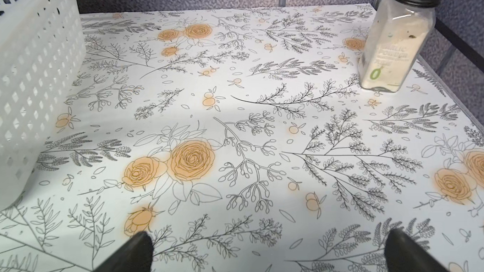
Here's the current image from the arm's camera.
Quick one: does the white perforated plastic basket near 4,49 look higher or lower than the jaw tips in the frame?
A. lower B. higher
B

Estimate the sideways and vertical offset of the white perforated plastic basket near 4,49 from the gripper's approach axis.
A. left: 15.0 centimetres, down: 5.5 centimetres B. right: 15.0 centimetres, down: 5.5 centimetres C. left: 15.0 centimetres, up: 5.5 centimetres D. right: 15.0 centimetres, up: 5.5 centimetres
C

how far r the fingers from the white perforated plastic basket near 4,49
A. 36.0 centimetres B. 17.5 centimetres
B

